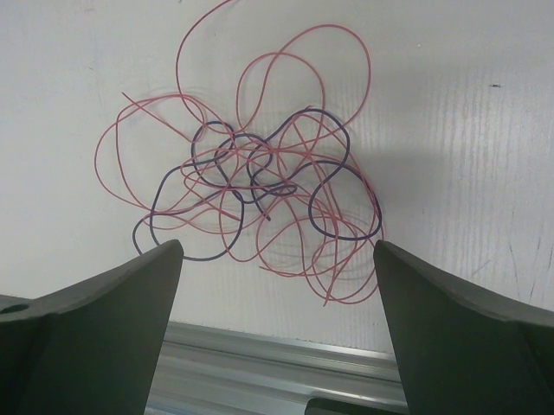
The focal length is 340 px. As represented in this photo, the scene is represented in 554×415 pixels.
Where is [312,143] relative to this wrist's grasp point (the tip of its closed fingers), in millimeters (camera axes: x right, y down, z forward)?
(22, -61, 88)

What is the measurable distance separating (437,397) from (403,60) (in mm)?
190

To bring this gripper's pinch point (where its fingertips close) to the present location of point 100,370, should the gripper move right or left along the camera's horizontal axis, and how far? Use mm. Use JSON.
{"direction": "left", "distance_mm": 44}

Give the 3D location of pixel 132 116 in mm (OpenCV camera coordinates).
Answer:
(-128, -76, 283)

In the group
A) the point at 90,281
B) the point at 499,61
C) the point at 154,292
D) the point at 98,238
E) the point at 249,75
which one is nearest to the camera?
the point at 90,281

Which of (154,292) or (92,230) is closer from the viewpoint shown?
(154,292)

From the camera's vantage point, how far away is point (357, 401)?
0.26 metres

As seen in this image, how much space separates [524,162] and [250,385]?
0.27 metres

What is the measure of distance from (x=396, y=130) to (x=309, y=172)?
0.06 metres

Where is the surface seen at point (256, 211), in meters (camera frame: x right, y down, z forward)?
(-0.020, 0.004, 0.261)

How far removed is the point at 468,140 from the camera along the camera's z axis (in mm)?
203

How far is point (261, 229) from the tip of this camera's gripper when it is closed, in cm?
11.5

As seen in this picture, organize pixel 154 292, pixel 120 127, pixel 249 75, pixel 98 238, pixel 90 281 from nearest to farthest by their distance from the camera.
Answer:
pixel 90 281 < pixel 154 292 < pixel 249 75 < pixel 120 127 < pixel 98 238

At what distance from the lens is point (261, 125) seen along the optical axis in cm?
24.8

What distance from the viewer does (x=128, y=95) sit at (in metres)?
0.28

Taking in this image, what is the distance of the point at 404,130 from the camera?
21.5 centimetres

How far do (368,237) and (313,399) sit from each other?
146mm

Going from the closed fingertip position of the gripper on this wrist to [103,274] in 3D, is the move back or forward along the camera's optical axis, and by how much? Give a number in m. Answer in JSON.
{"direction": "back", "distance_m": 0.051}

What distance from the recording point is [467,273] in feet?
0.72

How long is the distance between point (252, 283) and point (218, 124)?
5.11 inches

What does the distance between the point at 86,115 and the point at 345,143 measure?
0.767 ft

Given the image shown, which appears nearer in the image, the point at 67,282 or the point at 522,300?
the point at 522,300

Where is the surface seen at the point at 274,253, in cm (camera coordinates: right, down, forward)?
(-0.6, 3.7, 26.4)

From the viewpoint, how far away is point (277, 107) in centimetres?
24.2

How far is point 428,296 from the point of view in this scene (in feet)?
0.31

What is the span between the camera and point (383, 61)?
21.5cm
